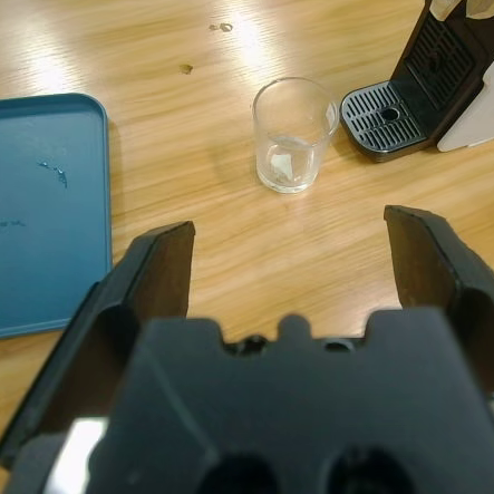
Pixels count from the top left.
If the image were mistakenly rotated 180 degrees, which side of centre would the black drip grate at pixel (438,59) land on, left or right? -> left
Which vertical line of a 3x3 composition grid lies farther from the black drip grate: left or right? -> left
